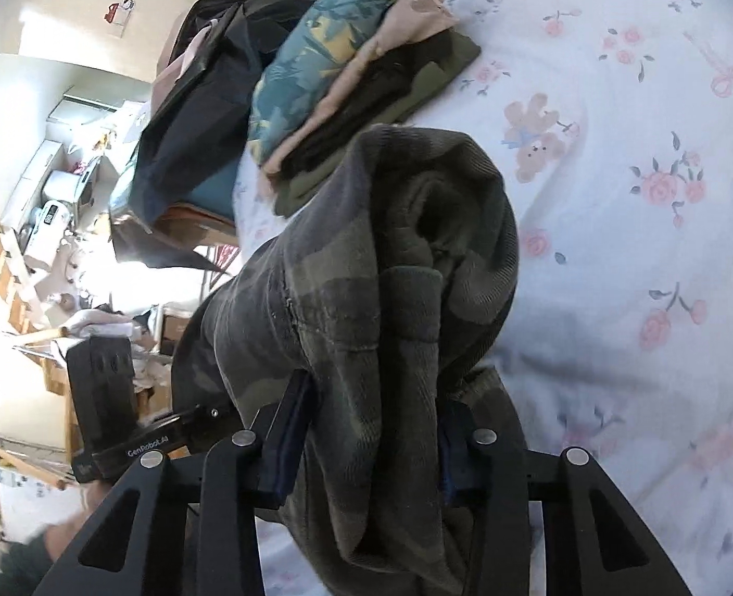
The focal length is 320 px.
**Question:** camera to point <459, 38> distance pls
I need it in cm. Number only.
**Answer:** 23.1

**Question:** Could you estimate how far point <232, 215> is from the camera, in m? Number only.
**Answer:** 0.533

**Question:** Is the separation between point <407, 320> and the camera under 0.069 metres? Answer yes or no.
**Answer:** no

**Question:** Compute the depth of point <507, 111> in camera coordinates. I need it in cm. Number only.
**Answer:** 21.6

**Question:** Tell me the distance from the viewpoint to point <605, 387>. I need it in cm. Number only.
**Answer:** 13.9

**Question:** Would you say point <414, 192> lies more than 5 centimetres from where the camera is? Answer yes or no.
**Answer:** yes

